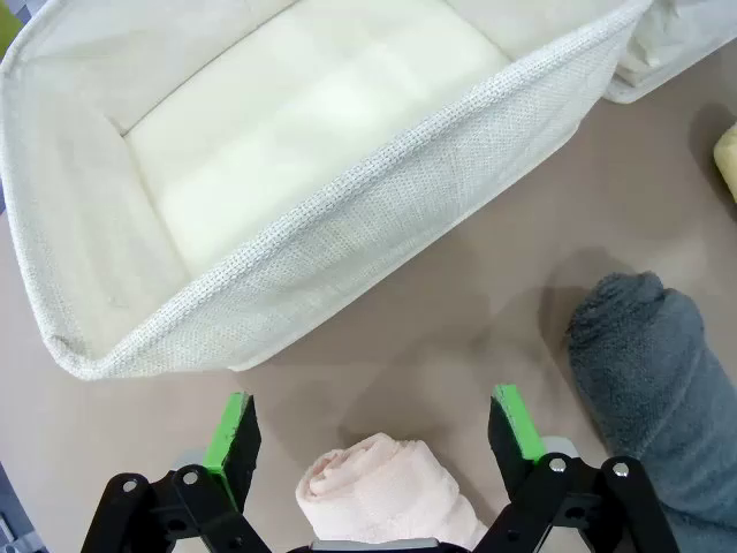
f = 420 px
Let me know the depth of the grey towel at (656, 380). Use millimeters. It's about 153 millimeters away.
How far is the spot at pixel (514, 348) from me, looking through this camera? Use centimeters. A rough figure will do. Its depth is about 23 centimeters.
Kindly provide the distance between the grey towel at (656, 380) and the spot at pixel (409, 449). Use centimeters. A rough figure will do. Straight line: 12 centimeters.
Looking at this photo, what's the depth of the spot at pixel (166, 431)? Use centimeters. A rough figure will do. Maybe 25 centimeters.
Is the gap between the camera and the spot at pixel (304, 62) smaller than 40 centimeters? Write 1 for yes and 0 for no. 1
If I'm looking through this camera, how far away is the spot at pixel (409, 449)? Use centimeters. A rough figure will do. Roughly 18 centimeters from the viewpoint.
